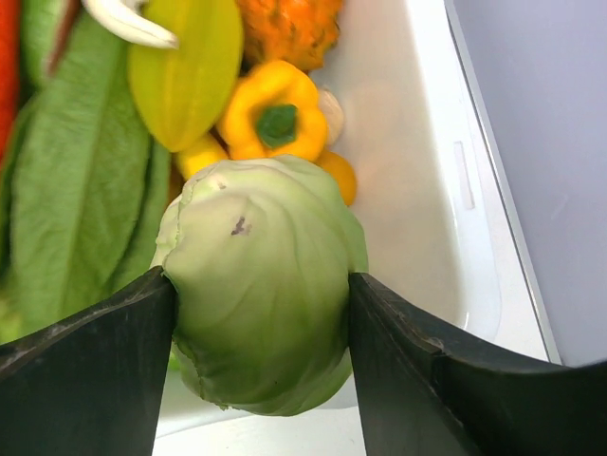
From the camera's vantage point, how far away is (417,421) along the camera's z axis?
0.08 meters

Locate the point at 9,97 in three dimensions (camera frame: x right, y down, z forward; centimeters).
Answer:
(-15.9, -7.1, 20.6)

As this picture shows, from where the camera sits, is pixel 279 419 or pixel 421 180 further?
pixel 279 419

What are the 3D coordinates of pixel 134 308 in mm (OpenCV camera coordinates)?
(-42, 20, 97)

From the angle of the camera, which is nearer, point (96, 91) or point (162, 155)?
point (96, 91)

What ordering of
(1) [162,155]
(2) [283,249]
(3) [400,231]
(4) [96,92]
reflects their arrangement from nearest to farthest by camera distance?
1. (2) [283,249]
2. (4) [96,92]
3. (1) [162,155]
4. (3) [400,231]

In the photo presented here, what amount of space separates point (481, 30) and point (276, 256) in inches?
15.74

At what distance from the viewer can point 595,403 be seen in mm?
44

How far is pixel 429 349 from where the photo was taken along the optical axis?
0.259ft

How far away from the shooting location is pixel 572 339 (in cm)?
42.3

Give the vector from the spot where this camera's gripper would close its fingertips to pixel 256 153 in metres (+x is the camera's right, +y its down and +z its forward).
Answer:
(-0.014, -0.065, 0.111)

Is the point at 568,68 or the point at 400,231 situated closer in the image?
the point at 400,231

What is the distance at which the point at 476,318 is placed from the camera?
0.752ft

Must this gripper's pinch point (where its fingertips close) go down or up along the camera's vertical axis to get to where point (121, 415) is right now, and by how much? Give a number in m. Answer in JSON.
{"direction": "down", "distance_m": 0.025}

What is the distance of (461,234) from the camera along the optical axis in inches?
9.10

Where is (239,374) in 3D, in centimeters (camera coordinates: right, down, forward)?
(-2.0, 4.5, 12.5)

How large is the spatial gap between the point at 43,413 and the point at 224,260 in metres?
0.07

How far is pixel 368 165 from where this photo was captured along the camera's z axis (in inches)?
12.23

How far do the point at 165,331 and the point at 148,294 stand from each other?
2.1 centimetres

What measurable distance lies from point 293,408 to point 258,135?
0.561 ft

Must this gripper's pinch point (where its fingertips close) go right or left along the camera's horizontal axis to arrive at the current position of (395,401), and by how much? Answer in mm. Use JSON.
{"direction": "right", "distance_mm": 37}

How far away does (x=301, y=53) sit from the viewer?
0.28 meters

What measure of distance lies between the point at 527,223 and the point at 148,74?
1.268ft

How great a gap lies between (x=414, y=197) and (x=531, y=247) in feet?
0.81

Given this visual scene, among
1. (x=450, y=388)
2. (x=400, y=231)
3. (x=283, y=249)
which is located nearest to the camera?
(x=450, y=388)

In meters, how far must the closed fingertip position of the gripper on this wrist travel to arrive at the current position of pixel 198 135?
0.12

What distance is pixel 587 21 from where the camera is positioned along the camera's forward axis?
342 millimetres
